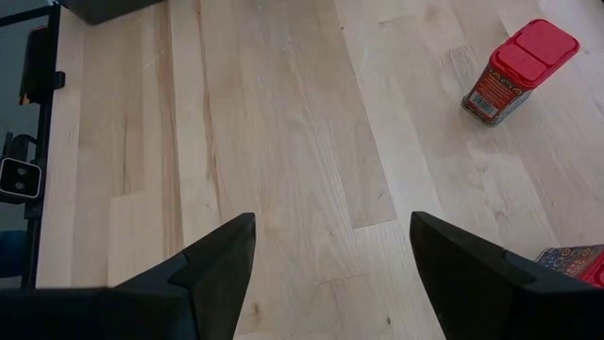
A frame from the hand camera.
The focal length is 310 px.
What's the range from the camera to the red-lidded spice box at 533,53?
A: 52.6 cm B: 26.3 cm C: 37.2 cm
B: 26.3 cm
What's the actual width across the red-lidded spice box at 533,53?
A: 4.6 cm B: 2.4 cm
A: 4.6 cm
